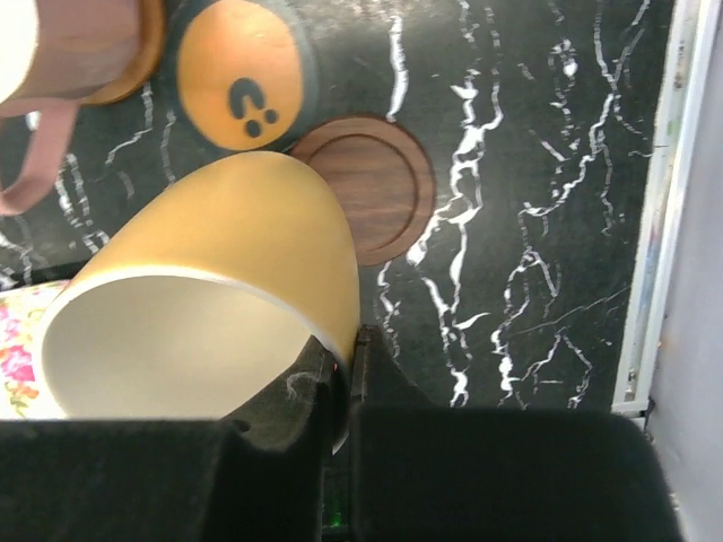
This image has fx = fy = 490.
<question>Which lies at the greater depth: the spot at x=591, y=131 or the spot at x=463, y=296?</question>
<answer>The spot at x=463, y=296 sits farther back.</answer>
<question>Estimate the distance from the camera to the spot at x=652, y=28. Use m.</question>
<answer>0.254 meters or so.</answer>
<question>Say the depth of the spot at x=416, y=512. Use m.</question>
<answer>It's 0.029 meters away.</answer>
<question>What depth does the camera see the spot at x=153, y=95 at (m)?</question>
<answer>I'd estimate 0.266 meters.</answer>
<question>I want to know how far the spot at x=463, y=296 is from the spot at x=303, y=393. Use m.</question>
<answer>Estimated: 0.242 meters.</answer>
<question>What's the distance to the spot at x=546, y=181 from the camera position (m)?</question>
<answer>Its depth is about 0.287 meters.</answer>
